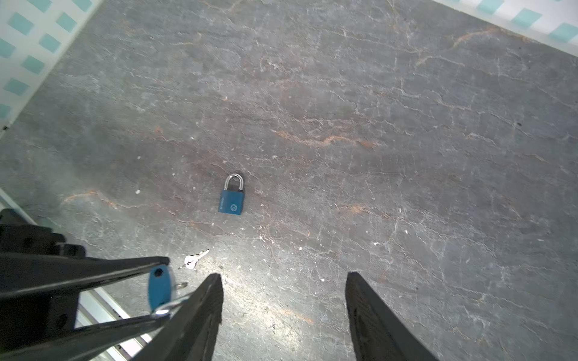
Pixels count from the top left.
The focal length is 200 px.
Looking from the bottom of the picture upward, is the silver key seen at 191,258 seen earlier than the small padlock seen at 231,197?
Yes.
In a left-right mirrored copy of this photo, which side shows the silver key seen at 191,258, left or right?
Right.
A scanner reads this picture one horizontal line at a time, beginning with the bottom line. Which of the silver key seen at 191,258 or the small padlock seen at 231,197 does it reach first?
The silver key.
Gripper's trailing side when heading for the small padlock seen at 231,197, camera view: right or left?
Right.
